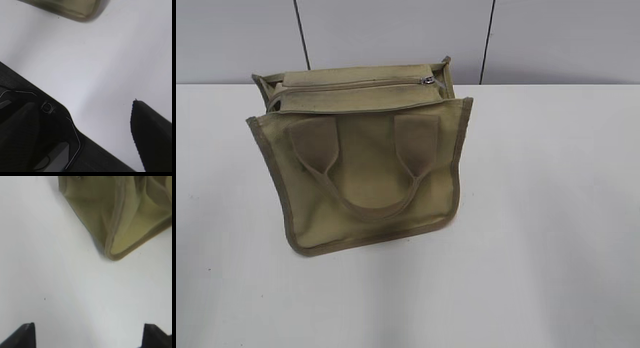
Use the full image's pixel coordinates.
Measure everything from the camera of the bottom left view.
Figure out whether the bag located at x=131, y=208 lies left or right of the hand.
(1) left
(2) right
2

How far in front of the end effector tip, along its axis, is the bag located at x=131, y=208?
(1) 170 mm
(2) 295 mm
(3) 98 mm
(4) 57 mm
1

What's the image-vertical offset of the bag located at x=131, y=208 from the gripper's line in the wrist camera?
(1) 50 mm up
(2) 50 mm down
1

